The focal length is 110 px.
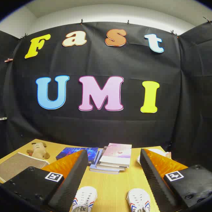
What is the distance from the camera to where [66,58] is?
2.717 ft

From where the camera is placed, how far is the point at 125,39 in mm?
812

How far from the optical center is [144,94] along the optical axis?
2.762ft

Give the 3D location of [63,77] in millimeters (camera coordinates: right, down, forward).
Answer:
(-365, -278, 838)

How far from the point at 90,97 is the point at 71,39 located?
71.0cm

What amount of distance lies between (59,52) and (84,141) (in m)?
0.971

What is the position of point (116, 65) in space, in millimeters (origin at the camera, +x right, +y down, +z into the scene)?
(85, -391, 829)

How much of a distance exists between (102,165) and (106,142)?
1.302 feet

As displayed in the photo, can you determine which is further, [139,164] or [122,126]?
[122,126]

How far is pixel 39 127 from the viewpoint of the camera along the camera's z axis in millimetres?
887

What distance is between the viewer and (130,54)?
822 mm

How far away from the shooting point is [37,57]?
834mm

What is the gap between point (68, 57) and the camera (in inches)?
32.56

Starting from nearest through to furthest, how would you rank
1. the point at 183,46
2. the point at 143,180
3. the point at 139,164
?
the point at 143,180, the point at 139,164, the point at 183,46

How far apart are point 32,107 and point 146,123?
1083 millimetres

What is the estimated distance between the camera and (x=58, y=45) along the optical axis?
82.2 cm

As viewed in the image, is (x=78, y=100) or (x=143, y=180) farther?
(x=78, y=100)
